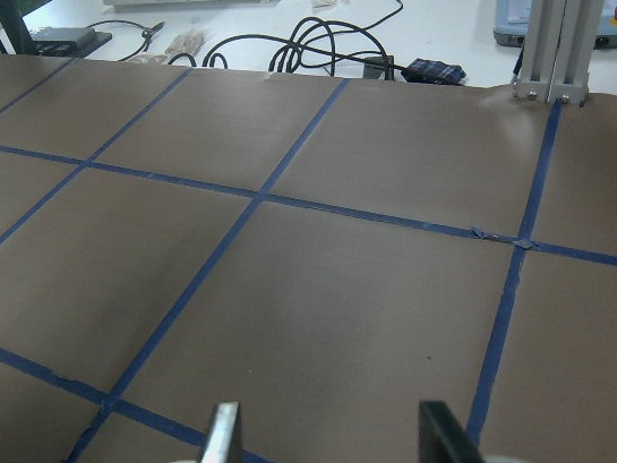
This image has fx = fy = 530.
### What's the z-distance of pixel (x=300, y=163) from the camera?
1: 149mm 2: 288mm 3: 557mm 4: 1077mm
3

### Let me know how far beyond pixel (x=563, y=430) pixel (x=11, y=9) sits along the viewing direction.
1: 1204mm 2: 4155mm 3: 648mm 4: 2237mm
3

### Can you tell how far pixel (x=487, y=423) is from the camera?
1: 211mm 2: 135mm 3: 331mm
3

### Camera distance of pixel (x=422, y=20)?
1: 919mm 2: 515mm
1

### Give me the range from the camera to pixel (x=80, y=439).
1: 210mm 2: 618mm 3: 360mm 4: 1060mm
3

